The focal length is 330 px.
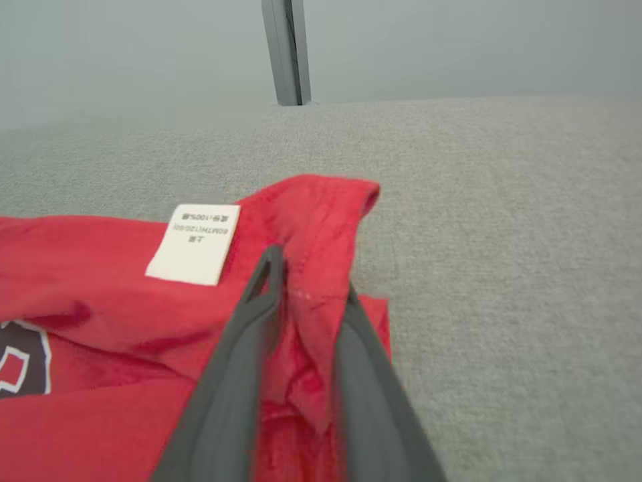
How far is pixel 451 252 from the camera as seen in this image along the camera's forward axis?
0.161 m

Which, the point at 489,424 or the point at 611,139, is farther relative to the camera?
the point at 611,139

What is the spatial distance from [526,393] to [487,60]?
558 mm

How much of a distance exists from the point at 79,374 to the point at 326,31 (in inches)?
21.99

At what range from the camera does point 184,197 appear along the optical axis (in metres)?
0.204

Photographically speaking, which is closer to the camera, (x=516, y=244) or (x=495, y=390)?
(x=495, y=390)

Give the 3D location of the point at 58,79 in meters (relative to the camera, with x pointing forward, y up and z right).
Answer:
(0.594, 0.320, -0.520)

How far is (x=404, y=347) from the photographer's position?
0.130m

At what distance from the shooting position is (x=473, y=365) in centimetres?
12.4

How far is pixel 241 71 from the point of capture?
562 mm

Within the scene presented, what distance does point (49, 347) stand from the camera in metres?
0.124

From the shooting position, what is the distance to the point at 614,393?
11.6cm

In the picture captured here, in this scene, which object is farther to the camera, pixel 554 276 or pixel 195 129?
pixel 195 129

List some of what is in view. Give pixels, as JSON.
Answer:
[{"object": "white care label", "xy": [193, 244]}, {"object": "red hem", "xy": [311, 268]}]

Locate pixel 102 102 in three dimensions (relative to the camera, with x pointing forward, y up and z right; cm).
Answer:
(62.2, 28.1, -44.4)

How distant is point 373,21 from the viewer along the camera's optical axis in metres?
0.494

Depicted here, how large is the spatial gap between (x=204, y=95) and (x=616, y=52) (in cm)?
67.7

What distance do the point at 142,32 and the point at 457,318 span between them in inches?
25.89
